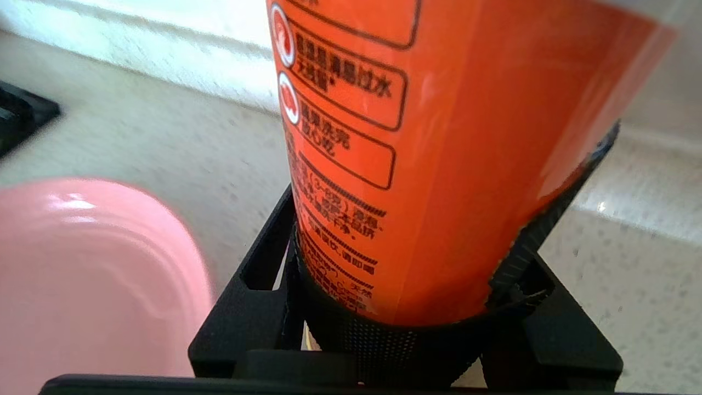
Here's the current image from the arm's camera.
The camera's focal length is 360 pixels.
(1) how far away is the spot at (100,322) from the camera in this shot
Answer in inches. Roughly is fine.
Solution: 7 in
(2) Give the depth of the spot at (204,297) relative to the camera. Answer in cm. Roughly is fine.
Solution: 17 cm
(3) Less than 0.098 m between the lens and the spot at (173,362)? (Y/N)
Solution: N
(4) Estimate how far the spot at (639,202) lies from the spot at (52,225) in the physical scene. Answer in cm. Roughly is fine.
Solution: 31 cm
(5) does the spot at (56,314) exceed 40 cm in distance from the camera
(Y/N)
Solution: N
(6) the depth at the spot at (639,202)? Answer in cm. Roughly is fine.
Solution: 19 cm
